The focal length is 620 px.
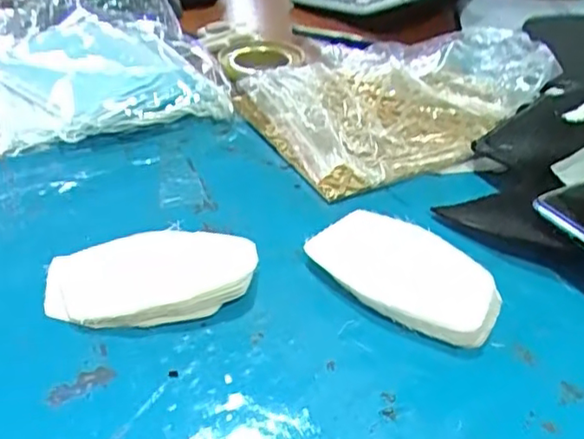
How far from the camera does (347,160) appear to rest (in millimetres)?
396

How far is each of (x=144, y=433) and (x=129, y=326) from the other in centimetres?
5.9

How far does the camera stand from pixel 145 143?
1.461 feet

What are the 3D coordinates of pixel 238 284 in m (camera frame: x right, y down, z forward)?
(-0.026, 0.031, 0.301)

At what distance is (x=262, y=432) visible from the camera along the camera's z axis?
9.72 inches

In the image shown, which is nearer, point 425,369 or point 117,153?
point 425,369

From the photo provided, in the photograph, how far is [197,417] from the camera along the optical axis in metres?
0.25

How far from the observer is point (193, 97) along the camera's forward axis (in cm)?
45.8

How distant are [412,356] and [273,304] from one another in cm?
7.2

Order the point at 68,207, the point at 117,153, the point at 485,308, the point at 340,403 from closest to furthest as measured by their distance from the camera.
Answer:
1. the point at 340,403
2. the point at 485,308
3. the point at 68,207
4. the point at 117,153

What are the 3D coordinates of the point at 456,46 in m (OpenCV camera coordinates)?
(0.146, -0.154, 0.550)

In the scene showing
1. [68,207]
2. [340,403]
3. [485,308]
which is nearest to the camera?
[340,403]

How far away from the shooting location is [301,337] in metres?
0.29

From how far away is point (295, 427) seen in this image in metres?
0.25

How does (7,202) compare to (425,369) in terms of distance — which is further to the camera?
(7,202)

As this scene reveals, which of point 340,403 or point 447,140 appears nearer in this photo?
point 340,403

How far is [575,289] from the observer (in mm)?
316

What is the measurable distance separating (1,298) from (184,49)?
12.71 inches

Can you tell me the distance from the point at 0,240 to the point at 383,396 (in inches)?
9.11

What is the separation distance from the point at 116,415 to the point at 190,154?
0.699 feet

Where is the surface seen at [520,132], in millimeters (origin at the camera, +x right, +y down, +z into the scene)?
(149, -57, 404)

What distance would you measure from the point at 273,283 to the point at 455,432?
11.9 centimetres

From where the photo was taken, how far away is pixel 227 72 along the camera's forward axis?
1.762ft
